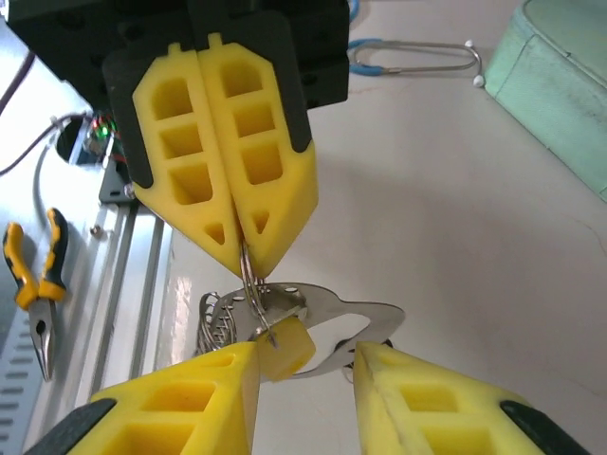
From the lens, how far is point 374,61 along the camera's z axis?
1.590ft

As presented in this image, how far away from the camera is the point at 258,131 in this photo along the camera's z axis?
0.107m

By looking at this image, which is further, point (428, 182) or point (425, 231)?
point (428, 182)

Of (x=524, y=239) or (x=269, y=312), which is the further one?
(x=524, y=239)

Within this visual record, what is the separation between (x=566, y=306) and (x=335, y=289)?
20.2 cm

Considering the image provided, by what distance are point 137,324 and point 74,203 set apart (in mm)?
155

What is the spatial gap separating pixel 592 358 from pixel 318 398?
0.740ft

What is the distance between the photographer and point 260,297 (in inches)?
4.43

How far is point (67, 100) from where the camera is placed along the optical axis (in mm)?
457

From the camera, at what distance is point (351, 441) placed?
27.3 cm

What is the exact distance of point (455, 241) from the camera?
0.355m

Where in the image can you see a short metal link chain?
(218, 322)

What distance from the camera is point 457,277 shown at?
0.337m

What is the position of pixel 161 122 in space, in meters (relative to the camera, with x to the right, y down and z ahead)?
(-0.038, -0.028, 0.100)

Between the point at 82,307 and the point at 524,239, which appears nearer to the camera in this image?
the point at 82,307

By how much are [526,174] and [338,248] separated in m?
0.223

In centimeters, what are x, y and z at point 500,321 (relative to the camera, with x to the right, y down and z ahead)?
(17.0, 8.1, 31.6)

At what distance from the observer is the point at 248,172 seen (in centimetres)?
10.6
